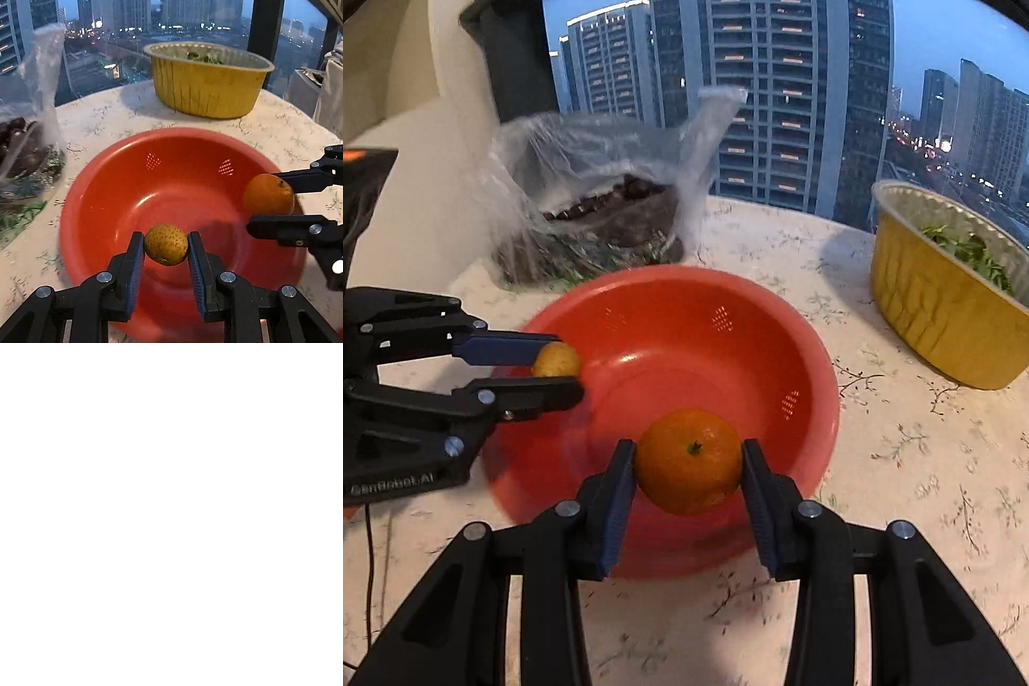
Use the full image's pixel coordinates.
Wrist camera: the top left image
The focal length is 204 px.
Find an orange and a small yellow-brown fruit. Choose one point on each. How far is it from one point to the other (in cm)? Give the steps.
Orange: pixel (268, 194), depth ≈ 13.1 cm
Small yellow-brown fruit: pixel (165, 244), depth ≈ 11.1 cm
Offset in the image plane ≈ 7.7 cm
Depth offset = 13.1 - 11.1 = 2.0 cm
Distance = √(offset in the image plane² + depth offset²) = √(7.7² + 2.0²) = 8.0 cm
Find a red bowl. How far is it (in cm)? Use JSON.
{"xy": [171, 186], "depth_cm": 22.4}
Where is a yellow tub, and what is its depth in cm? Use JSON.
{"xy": [205, 84], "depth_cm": 27.7}
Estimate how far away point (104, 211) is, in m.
0.18
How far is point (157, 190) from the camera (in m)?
0.22
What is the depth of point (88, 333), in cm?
5.0
